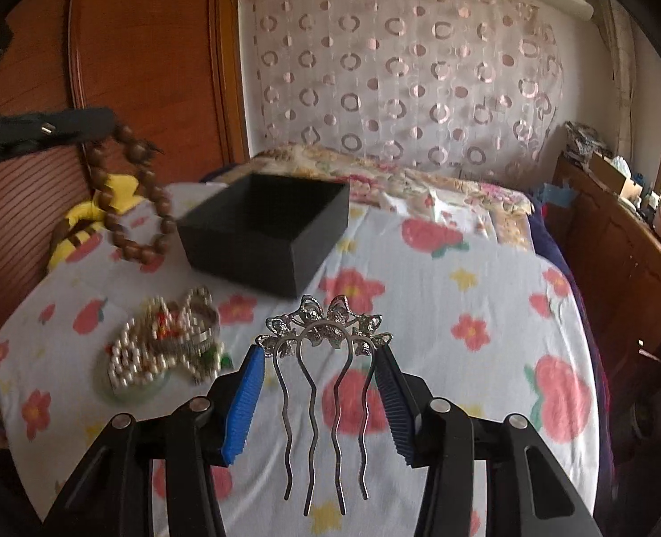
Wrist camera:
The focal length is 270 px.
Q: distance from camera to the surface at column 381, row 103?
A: It's roughly 1660 mm from the lens.
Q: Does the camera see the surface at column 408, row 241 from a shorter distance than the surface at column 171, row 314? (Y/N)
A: N
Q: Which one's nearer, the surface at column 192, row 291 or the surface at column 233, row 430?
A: The surface at column 233, row 430, by the look of it.
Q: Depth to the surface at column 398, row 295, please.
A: Approximately 230 mm.
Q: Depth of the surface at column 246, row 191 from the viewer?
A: The camera is 307 mm from the surface at column 246, row 191.
